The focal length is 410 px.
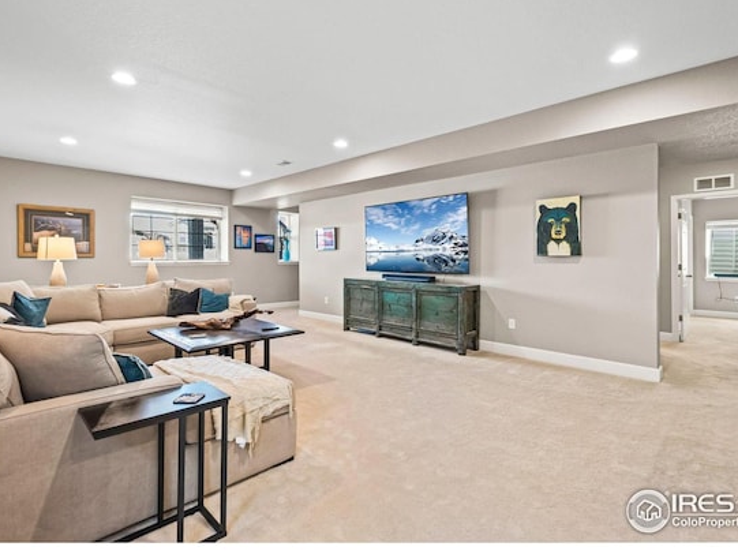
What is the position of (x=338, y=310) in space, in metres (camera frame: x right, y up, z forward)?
(-0.53, -0.58, 7.07)

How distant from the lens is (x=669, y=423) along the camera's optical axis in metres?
2.84

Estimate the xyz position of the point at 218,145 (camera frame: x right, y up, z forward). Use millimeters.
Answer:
(-1846, 1617, 4882)

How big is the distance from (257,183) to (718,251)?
27.7 feet

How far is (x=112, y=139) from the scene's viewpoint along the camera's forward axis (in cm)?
462

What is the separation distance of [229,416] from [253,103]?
2780 mm

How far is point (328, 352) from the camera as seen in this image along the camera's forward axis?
15.7 feet

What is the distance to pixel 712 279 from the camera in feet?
24.4

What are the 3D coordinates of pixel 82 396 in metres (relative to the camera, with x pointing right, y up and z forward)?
(-1.12, -0.47, 1.56)

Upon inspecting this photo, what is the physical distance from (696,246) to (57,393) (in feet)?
31.1

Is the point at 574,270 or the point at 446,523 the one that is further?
the point at 574,270

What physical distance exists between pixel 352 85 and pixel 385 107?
1.73 ft

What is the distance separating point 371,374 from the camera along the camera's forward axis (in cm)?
394

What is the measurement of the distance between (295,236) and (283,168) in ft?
11.5

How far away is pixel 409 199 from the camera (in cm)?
579

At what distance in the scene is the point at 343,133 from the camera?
443 centimetres

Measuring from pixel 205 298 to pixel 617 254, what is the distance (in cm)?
448

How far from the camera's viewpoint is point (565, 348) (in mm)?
4389

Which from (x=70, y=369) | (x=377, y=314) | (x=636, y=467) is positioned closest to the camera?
(x=70, y=369)

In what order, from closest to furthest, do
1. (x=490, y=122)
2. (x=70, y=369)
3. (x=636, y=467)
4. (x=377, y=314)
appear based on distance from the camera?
(x=70, y=369)
(x=636, y=467)
(x=490, y=122)
(x=377, y=314)

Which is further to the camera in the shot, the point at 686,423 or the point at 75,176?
the point at 75,176

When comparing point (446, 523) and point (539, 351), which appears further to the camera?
point (539, 351)

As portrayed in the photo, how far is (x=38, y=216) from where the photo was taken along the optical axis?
568 cm
